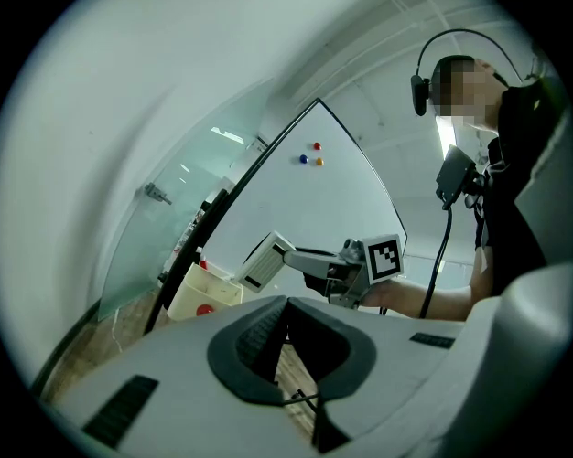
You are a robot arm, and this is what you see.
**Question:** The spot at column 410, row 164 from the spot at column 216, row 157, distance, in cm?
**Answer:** 312.7

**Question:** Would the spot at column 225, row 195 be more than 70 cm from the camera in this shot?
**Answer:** no

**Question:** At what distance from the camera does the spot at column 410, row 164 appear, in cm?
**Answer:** 190.7

